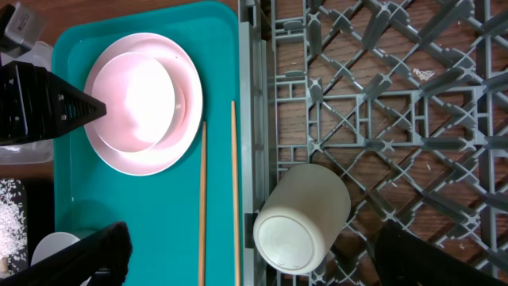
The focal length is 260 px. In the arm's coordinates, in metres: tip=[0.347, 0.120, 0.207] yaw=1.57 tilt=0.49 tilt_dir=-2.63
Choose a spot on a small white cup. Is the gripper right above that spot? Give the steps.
Small white cup: pixel (302, 218)
Going straight down, the gripper lands at: (290, 181)
Error right in the picture ≈ 0.013 m
Error up in the picture ≈ -0.019 m
Picture right, in the arm's axes = (cos(yaw), sin(yaw)) = (cos(1.57), sin(1.57)) = (0.001, 1.000)
Picture up, in the arm's axes = (-sin(yaw), cos(yaw)) = (-1.000, 0.001)
Move = error right × picture right + error up × picture up = 0.013 × (0.001, 1.000) + (-0.019) × (-1.000, 0.001) = (0.019, 0.013) m
New position = tip + move = (0.347, 0.120) + (0.019, 0.013) = (0.366, 0.133) m
Length of the move = √(0.019² + 0.013²) = 0.023 m
Lined up (within 0.02 m)? 0.023 ≥ 0.02, so no
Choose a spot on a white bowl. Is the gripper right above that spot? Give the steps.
White bowl: pixel (140, 100)
Going straight down, the gripper lands at: (290, 181)
Error right in the picture ≈ -0.212 m
Error up in the picture ≈ 0.089 m
Picture right, in the arm's axes = (cos(yaw), sin(yaw)) = (cos(1.57), sin(1.57)) = (0.001, 1.000)
Picture up, in the arm's axes = (-sin(yaw), cos(yaw)) = (-1.000, 0.001)
Move = error right × picture right + error up × picture up = -0.212 × (0.001, 1.000) + 0.089 × (-1.000, 0.001) = (-0.089, -0.212) m
New position = tip + move = (0.347, 0.120) + (-0.089, -0.212) = (0.258, -0.092) m
Length of the move = √((-0.089)² + (-0.212)²) = 0.230 m
Lined up (within 0.02 m)? 0.230 ≥ 0.02, so no
